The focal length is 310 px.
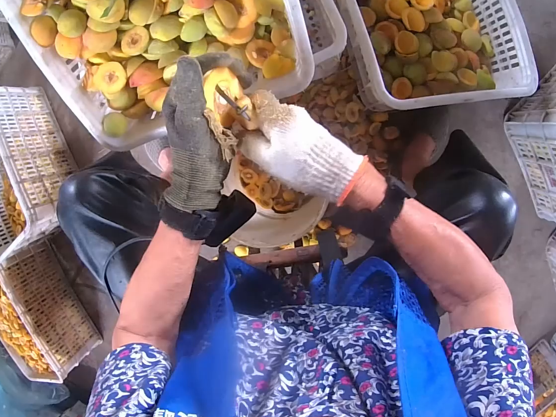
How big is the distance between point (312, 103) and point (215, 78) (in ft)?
1.412

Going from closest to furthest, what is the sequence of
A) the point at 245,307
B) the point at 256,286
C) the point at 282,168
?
the point at 282,168
the point at 245,307
the point at 256,286

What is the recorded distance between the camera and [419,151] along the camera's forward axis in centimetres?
63.8

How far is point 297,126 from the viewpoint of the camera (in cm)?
26.4

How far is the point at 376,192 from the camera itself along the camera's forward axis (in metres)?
0.264

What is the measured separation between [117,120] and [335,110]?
1.473 feet

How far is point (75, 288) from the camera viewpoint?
36.69 inches

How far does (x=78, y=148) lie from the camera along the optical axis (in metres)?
0.831

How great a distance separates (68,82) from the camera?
343mm

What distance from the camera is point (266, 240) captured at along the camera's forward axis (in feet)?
1.917

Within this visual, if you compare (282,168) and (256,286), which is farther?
(256,286)

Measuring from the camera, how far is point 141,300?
29.7 centimetres

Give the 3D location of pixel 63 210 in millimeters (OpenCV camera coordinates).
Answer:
(-298, 5, 352)

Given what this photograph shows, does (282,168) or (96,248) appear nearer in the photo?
(282,168)

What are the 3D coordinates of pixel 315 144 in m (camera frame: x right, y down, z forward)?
(0.034, -0.057, 0.267)

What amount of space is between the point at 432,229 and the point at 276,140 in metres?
0.168

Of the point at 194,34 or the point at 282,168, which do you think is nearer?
the point at 282,168

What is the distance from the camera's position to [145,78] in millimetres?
392

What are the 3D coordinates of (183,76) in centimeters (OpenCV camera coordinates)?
(-7.9, -11.4, 23.6)

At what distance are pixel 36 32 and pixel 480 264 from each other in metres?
0.609

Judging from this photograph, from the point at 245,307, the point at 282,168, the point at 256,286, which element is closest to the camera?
the point at 282,168

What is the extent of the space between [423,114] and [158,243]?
64.7 cm

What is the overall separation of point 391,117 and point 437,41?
0.249m
